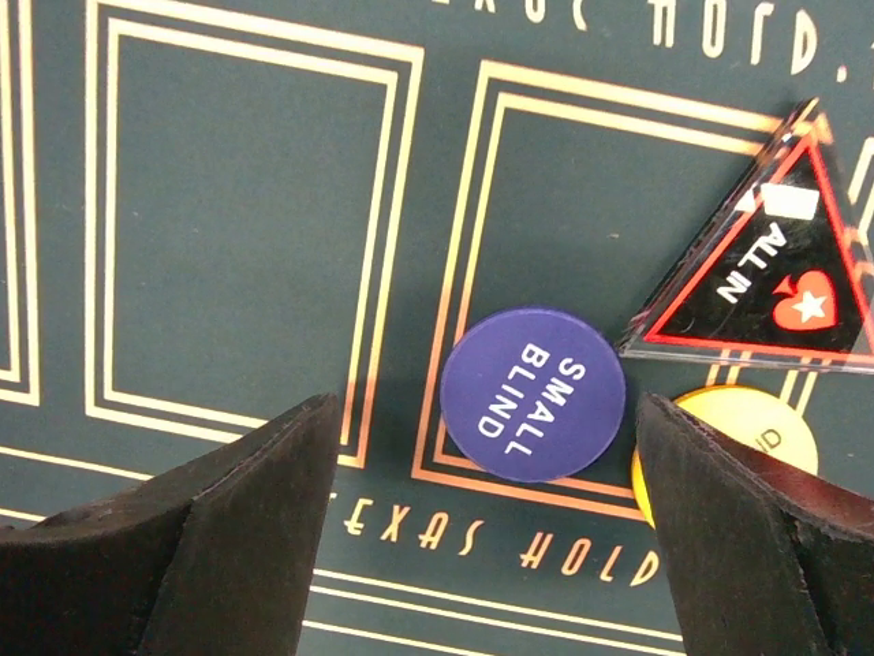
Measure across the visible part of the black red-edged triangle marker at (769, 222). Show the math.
Physical span ≈ 5.4 cm
Endpoints: (761, 365), (775, 133)
Span in pixels = sqrt((775 - 761)^2 + (365 - 133)^2) = 232 px
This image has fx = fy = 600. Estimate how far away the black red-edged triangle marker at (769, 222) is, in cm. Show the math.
Depth = focal length * physical span / span in pixels = 600 * 5.4 / 232 = 14.0 cm
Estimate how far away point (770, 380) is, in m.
0.153
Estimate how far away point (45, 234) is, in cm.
14.9
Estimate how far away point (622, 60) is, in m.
0.134
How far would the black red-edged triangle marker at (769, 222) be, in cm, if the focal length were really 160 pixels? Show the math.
Depth = focal length * physical span / span in pixels = 160 * 5.4 / 232 = 3.7 cm
